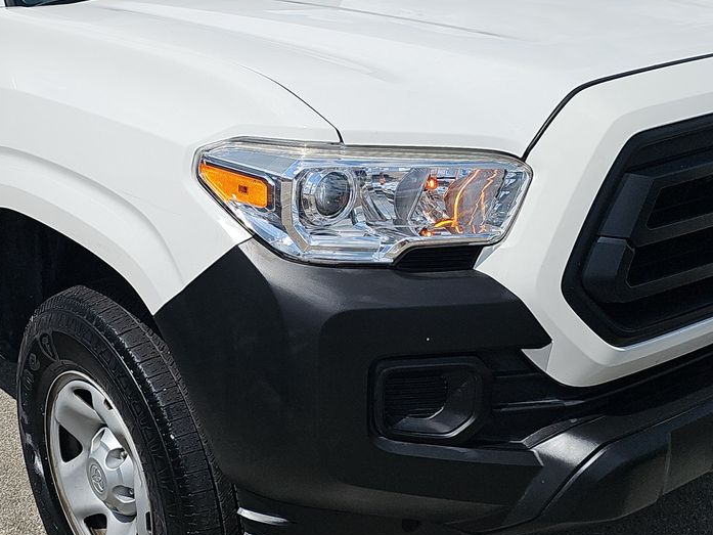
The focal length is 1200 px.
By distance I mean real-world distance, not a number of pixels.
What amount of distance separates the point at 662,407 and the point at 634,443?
14cm

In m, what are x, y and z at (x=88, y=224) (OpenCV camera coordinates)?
(-0.57, -0.09, 2.53)

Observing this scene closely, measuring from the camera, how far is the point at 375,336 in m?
2.14

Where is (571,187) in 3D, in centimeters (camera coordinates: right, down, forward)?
(39, -15, 220)

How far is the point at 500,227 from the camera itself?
222 centimetres

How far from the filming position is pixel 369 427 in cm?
220

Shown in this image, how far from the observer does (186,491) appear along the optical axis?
2407mm

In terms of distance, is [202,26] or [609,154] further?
[202,26]

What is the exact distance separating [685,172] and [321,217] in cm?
72

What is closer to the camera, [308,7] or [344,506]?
[344,506]

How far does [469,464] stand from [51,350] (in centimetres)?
106

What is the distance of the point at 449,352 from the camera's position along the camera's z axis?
219cm

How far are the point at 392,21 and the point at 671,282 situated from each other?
35.5 inches

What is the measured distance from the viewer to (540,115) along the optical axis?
2265 mm

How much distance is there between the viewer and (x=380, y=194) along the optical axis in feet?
7.24

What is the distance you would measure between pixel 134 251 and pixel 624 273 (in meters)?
0.96

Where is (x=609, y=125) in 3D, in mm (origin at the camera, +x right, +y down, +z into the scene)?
(466, -264, 2240)

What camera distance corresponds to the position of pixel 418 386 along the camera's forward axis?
223cm

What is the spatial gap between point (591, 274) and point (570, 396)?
0.82 ft

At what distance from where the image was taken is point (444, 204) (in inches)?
86.8
